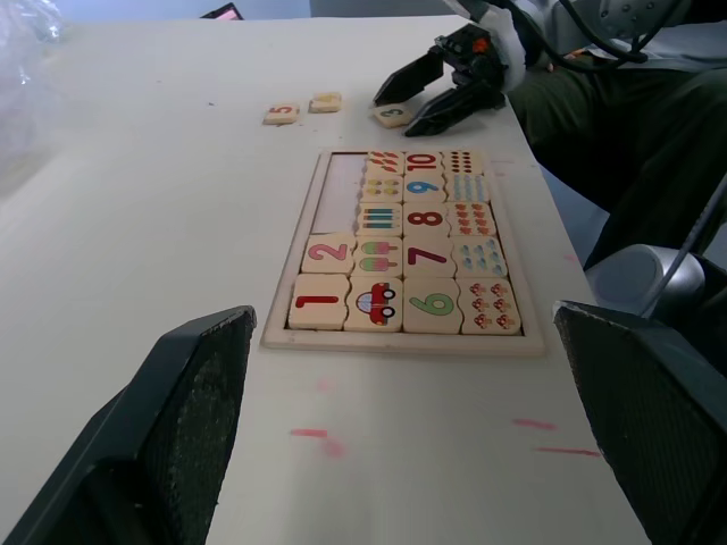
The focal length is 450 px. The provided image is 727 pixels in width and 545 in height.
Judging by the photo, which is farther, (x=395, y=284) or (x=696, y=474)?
(x=395, y=284)

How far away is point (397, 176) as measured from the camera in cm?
31.6

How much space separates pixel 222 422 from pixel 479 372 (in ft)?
0.463

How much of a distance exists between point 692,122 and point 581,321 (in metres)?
0.895

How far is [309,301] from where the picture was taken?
0.226 meters

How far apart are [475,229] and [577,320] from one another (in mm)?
178

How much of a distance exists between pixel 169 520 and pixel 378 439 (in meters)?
0.123

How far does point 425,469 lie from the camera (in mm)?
165

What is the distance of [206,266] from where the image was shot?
0.257m

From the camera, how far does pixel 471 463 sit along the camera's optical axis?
166 millimetres

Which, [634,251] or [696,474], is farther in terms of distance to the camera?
[634,251]

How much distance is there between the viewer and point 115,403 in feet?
0.201

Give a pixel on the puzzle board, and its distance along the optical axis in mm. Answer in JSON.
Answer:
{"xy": [407, 256], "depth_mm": 250}

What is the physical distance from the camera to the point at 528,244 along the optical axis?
0.264m

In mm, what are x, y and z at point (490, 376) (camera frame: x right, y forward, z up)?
(55, 195, -46)

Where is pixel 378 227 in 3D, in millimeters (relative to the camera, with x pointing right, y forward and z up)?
(9, 272, 27)

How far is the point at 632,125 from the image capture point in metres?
0.936
